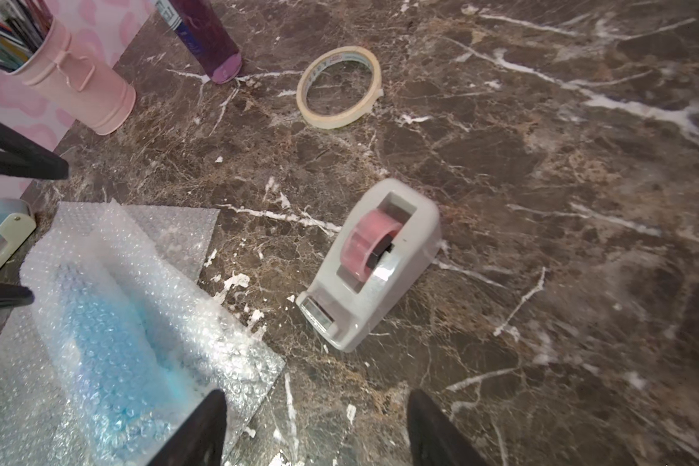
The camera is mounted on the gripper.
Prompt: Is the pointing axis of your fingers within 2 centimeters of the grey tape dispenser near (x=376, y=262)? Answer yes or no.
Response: no

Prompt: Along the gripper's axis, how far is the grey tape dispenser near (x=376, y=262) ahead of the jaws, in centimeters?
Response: 9.9 centimeters

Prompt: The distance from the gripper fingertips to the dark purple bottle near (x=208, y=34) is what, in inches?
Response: 15.1 inches

